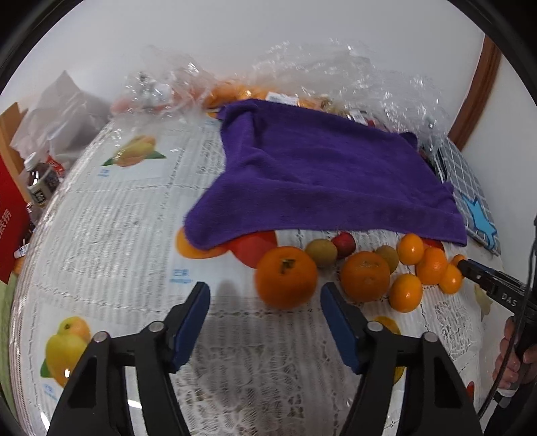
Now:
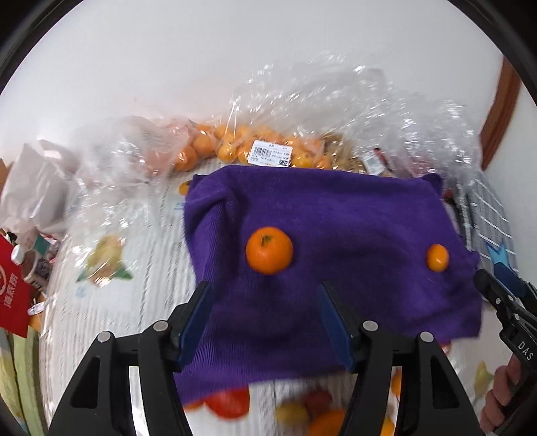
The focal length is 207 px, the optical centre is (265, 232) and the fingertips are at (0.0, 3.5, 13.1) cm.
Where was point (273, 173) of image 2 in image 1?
[285, 107]
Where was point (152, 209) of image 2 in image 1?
[185, 122]
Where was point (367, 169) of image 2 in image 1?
[354, 120]
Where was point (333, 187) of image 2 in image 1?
[329, 125]
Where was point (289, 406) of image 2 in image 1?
[316, 243]
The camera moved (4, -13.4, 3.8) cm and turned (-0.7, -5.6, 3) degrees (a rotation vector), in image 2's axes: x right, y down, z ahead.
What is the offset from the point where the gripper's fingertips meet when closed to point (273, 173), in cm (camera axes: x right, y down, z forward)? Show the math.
In image 1: (285, 107)
Lens distortion: too large to triangulate
Estimated depth ~ 23.9 cm
Right of the camera ~ 1.0 cm
Down from the camera ~ -7.0 cm
Offset = (right, down, depth) - fingertips = (1.0, -7.0, 23.9) - (0.0, 3.5, 13.1) = (1.0, -10.5, 10.8) cm
Is that point where the fingertips would close? no
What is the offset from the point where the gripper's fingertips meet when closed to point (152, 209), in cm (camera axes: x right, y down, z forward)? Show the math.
In image 1: (185, 122)
Lens distortion: too large to triangulate
Estimated depth ~ 23.4 cm
Right of the camera ~ -14.3 cm
Down from the camera ~ -2.9 cm
Offset = (right, down, depth) - fingertips = (-14.3, -2.9, 23.4) - (0.0, 3.5, 13.1) = (-14.3, -6.4, 10.3) cm
Is that point where the fingertips would close? no
